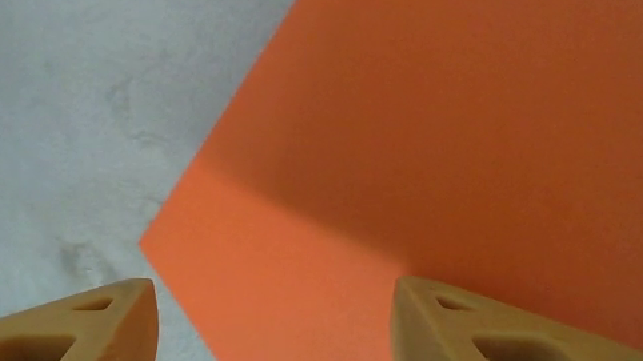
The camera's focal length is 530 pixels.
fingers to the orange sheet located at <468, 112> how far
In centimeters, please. 5 centimeters
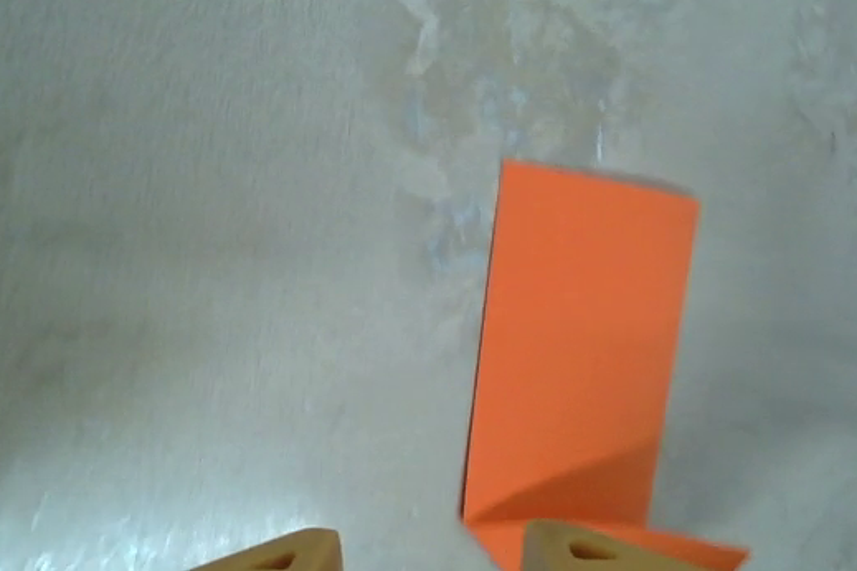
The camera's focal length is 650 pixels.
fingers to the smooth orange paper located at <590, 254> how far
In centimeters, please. 13 centimeters
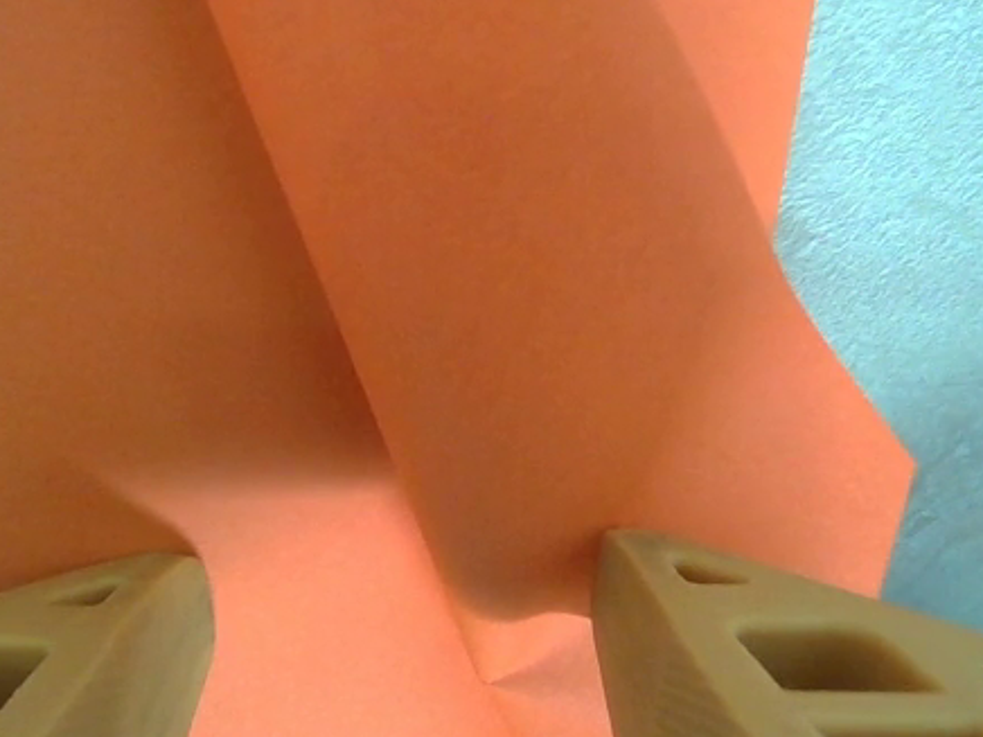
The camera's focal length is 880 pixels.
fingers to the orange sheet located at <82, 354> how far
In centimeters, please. 4 centimeters
